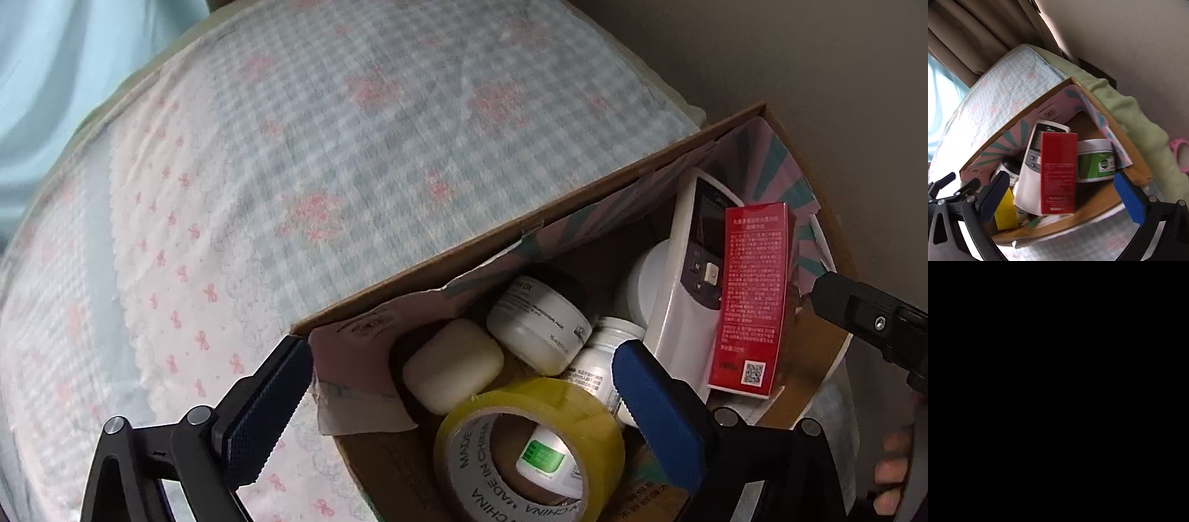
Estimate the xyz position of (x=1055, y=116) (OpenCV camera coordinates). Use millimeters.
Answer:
(-5, -25, 217)

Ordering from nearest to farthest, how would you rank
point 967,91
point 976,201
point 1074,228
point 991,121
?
point 976,201 → point 1074,228 → point 991,121 → point 967,91

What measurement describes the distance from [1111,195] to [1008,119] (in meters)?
0.310

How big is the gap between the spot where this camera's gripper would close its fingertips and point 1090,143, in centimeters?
5.6

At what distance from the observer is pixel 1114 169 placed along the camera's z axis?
6.22 inches

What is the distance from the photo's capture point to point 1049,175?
0.134 meters

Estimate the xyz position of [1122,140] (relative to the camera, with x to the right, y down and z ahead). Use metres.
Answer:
(0.071, 0.010, 0.124)

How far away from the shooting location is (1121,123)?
22.3cm

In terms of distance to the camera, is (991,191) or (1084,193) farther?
(1084,193)

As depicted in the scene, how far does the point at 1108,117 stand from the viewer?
0.429ft

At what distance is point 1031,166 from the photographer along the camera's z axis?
0.183 meters

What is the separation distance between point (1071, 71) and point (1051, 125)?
8.45 inches

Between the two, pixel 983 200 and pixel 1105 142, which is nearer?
pixel 983 200

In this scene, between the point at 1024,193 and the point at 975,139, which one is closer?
the point at 1024,193

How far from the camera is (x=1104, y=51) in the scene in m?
0.367

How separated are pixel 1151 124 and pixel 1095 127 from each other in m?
0.131

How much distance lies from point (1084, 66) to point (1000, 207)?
0.683m

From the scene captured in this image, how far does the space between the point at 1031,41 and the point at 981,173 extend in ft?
2.212

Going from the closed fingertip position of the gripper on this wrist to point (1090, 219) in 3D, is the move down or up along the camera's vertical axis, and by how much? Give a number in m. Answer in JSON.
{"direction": "down", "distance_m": 0.052}

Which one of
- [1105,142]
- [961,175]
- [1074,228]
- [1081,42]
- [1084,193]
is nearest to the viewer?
[1074,228]

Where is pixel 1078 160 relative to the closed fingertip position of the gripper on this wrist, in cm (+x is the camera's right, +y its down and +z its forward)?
(2.2, -0.4, 3.0)

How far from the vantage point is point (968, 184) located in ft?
0.422

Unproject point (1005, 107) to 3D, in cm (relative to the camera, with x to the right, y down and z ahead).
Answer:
(-15.9, -7.0, 34.6)

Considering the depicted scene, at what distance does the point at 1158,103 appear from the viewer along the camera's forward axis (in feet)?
0.964

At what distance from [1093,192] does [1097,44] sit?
472mm

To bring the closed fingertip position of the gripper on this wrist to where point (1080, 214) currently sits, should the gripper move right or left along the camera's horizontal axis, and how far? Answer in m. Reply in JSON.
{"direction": "right", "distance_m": 0.022}

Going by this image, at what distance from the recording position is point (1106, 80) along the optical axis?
29.7cm
